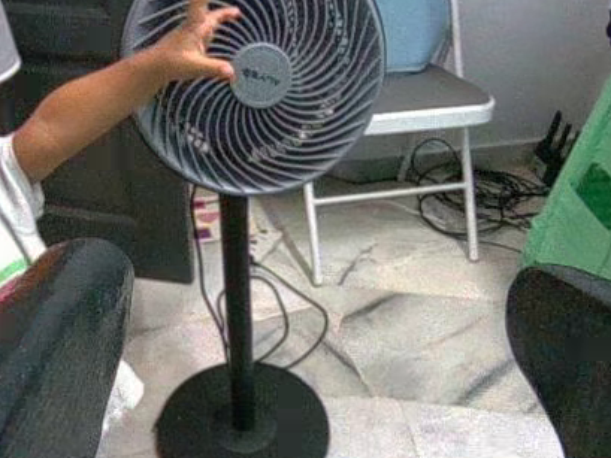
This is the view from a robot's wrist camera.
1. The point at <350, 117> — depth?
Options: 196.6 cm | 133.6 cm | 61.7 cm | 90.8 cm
61.7 cm
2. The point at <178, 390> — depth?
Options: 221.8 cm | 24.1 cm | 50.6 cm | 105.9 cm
105.9 cm
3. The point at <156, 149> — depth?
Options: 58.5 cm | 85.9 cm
58.5 cm
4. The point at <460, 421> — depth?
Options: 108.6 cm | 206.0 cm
108.6 cm
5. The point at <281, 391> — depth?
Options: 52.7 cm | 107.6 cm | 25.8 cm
107.6 cm
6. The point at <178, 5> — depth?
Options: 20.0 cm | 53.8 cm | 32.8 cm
53.8 cm
